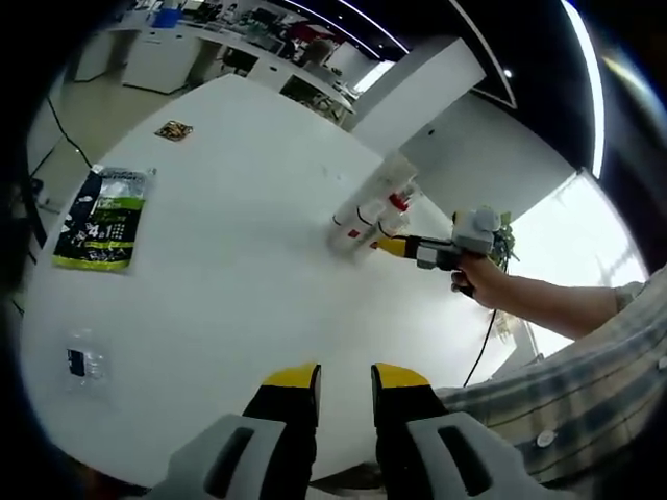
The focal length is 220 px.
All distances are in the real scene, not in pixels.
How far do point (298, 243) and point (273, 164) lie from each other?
0.647 feet

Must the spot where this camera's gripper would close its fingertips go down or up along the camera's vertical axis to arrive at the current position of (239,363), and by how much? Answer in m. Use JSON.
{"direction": "down", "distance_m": 0.045}

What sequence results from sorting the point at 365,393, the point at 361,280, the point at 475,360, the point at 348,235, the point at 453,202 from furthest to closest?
the point at 453,202 → the point at 475,360 → the point at 361,280 → the point at 348,235 → the point at 365,393

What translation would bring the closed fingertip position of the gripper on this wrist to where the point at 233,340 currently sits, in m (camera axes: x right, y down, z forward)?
(-0.104, 0.025, 0.063)

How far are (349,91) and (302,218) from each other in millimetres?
5448

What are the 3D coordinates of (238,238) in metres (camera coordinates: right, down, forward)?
(-0.133, -0.032, 0.255)

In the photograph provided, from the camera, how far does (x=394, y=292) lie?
1.404 feet

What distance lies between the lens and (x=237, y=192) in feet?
0.960

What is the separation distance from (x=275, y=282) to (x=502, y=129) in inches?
132.78

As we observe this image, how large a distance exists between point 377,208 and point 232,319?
0.241m

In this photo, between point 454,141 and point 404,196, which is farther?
point 454,141

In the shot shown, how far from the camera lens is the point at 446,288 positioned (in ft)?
2.179

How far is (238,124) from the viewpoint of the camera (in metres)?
0.391

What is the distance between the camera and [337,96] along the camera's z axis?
1990mm

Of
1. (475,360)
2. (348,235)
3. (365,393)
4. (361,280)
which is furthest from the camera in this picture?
(475,360)

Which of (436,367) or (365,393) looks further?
(436,367)

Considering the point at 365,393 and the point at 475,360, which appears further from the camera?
the point at 475,360

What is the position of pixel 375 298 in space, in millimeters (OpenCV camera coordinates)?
(56, 61, 376)

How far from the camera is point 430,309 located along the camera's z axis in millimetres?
499

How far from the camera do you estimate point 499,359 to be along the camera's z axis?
2.471 feet

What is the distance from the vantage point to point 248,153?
0.360 meters

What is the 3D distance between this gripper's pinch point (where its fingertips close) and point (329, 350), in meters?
0.144

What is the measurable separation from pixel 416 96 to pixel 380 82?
21.02 inches

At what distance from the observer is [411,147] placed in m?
3.109

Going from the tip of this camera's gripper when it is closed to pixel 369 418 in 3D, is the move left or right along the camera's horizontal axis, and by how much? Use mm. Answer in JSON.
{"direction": "right", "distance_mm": 36}

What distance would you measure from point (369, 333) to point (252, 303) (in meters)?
0.179

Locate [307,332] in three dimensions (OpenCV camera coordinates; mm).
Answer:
(-42, 83, 251)
